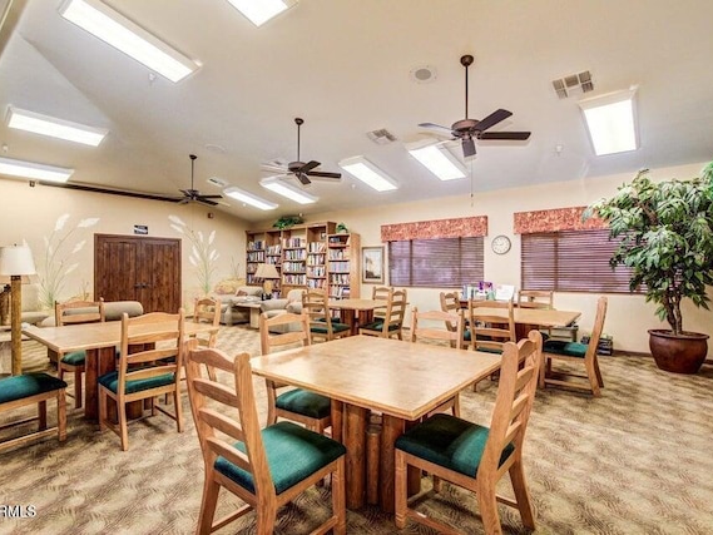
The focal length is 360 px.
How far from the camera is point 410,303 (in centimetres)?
707

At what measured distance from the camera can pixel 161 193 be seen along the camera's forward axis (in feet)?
25.4

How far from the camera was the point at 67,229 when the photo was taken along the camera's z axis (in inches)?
263

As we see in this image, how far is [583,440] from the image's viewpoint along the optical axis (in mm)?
2610

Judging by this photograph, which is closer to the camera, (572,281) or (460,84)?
(460,84)

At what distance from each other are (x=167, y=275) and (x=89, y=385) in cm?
561

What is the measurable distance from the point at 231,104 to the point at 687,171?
18.6ft

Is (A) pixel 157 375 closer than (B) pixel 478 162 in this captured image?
Yes

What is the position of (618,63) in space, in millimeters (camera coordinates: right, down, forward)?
(2125, -1659, 3013)

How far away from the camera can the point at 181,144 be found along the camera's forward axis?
5468 millimetres

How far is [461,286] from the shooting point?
6.40m

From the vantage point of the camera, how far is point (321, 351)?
7.29 feet

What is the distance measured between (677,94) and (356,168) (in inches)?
140

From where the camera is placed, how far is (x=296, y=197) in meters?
7.08

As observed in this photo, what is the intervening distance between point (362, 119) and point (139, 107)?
9.23ft

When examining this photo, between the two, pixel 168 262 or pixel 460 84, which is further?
pixel 168 262

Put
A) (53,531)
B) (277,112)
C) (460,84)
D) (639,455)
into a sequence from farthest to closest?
(277,112)
(460,84)
(639,455)
(53,531)

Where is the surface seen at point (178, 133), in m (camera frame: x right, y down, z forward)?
(-2.53, -1.90, 5.12)

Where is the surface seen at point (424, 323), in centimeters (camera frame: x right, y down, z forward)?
(123, 103, 670)

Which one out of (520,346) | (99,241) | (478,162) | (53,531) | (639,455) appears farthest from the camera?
(99,241)

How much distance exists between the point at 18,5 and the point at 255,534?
4368 mm

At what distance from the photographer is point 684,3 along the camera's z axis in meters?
2.45

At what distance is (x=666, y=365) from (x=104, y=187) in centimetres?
935
